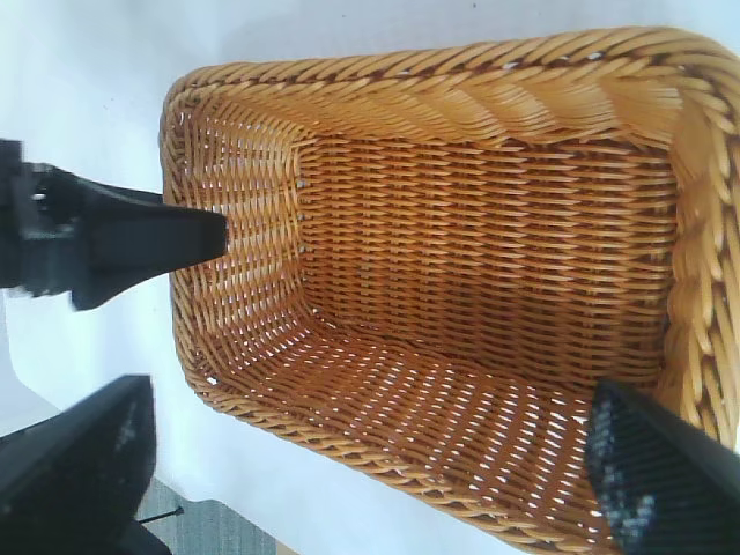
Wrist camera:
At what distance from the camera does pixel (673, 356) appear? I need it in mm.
222 millimeters

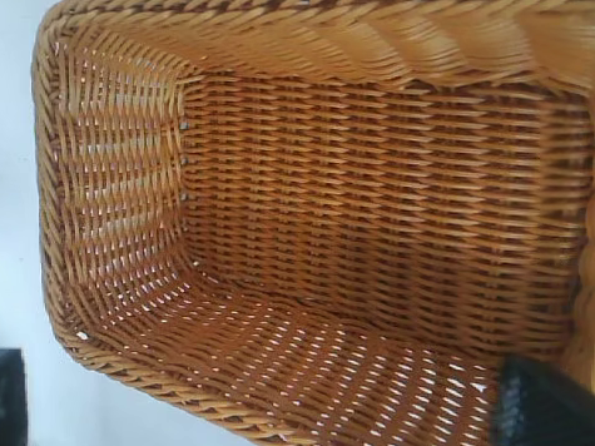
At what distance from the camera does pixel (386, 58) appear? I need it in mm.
265 millimeters

